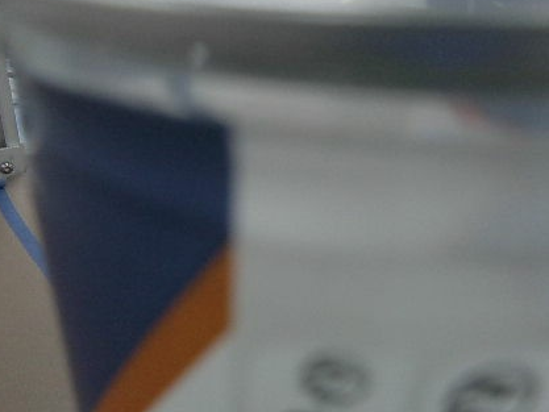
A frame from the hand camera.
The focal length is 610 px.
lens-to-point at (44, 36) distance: 26 centimetres
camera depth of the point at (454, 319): 17 centimetres
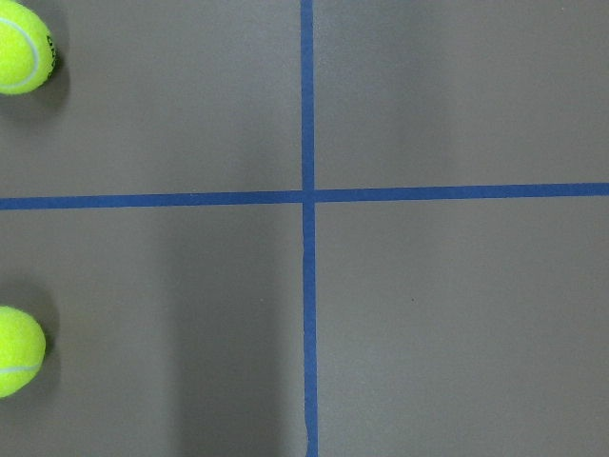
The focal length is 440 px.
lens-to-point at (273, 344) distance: 35 centimetres
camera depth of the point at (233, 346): 36 centimetres
